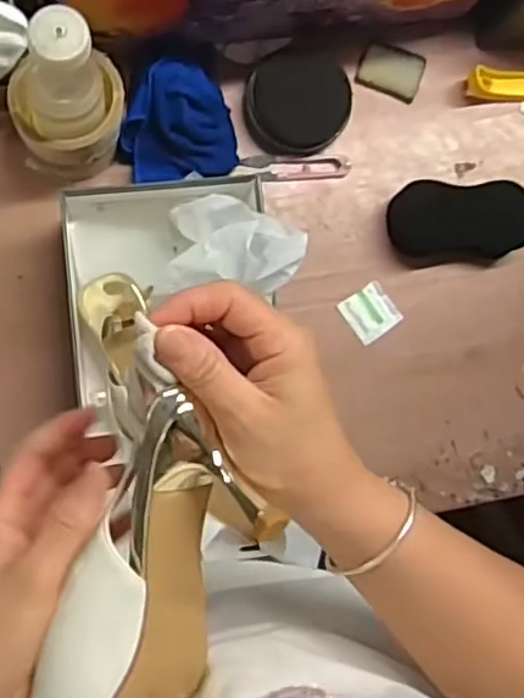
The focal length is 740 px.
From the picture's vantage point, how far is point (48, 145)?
0.561m

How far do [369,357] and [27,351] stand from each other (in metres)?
0.302

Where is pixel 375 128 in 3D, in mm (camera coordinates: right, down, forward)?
(103, -202, 670)

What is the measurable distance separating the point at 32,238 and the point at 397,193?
0.329 meters

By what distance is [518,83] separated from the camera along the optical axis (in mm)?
697

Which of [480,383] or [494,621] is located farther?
[480,383]

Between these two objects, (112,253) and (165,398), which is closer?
(165,398)

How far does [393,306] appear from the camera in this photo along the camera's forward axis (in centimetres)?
67.2

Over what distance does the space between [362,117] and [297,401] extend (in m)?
0.410

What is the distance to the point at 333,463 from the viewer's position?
35.0 centimetres

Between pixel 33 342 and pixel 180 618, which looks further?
pixel 33 342

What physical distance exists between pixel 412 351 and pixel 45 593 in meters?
0.428

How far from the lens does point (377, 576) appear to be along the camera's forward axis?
1.279 feet

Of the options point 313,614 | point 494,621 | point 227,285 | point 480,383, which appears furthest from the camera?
point 480,383

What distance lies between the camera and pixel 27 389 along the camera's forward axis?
0.627 meters

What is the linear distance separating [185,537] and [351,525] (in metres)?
0.079

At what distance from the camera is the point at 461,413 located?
68.0 cm

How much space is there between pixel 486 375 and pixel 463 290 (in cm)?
8.0

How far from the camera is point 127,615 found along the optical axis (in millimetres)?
337

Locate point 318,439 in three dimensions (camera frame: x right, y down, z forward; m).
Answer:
(0.025, 0.041, 0.345)

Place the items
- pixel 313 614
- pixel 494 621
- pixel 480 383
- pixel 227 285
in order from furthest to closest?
pixel 480 383 > pixel 313 614 > pixel 494 621 > pixel 227 285

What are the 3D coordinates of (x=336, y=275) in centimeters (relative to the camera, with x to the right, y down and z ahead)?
(6.6, -6.7, 66.4)

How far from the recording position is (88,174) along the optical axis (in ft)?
2.037
